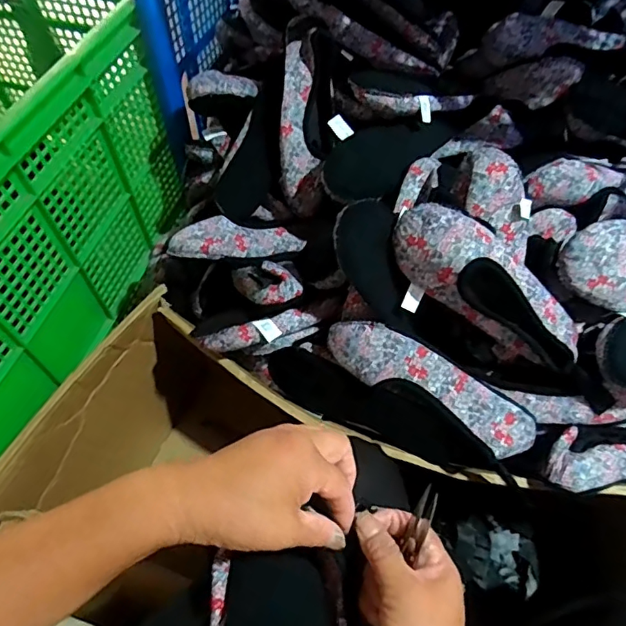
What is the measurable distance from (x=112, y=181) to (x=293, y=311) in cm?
37.9

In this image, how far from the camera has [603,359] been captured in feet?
1.846

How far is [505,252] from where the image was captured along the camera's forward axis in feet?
1.878

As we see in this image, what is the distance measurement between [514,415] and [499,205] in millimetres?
240

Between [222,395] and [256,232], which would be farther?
[222,395]

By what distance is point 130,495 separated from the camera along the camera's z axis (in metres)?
0.312

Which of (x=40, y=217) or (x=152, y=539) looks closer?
(x=152, y=539)

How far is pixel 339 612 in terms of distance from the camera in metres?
0.380

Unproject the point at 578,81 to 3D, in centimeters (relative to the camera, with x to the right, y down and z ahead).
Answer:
(39.7, -34.6, 77.0)

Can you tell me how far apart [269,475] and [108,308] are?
64.0 centimetres

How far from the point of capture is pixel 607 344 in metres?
0.566

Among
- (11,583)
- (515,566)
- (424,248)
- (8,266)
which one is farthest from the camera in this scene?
(515,566)

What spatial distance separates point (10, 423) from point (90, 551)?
0.477 m

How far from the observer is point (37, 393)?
72.8cm

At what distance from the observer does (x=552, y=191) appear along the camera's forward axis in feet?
2.026

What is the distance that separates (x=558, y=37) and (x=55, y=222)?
0.781 m

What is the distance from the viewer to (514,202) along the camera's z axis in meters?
0.592

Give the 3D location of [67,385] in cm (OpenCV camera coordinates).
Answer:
(-31.2, 9.2, 65.5)

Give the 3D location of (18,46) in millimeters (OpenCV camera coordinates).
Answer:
(-543, -491, 948)

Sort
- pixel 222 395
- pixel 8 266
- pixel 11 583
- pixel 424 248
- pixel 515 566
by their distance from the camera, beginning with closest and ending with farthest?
pixel 11 583 < pixel 424 248 < pixel 8 266 < pixel 515 566 < pixel 222 395

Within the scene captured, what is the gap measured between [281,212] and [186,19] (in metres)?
0.355

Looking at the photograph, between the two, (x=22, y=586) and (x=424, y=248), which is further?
(x=424, y=248)

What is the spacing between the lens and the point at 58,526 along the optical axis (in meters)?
0.307
